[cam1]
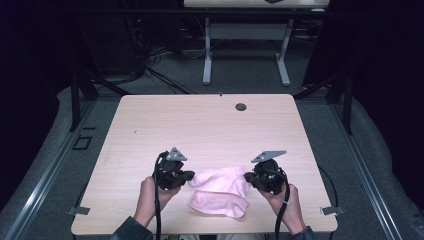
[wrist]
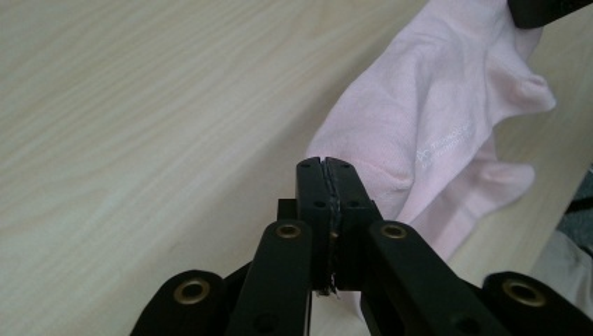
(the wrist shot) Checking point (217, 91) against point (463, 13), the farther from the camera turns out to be point (217, 91).
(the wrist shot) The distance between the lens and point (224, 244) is 19.1 centimeters.
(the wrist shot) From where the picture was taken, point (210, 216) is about 19.6 centimeters away.
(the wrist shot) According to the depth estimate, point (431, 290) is 5.5 centimeters from the camera.
